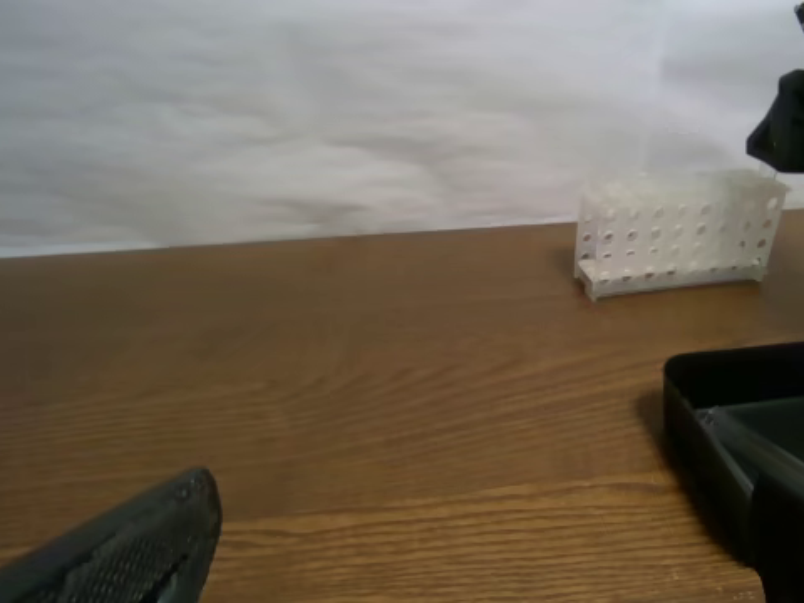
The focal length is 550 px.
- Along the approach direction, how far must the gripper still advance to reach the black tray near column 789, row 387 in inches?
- 9.7in.
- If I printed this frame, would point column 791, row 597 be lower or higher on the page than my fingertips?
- Lower.
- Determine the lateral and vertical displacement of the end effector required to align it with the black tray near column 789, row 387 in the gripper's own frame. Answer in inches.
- Right: 7.7in / down: 5.6in.
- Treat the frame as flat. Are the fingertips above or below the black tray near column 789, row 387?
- Below.
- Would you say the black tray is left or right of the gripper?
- Right.
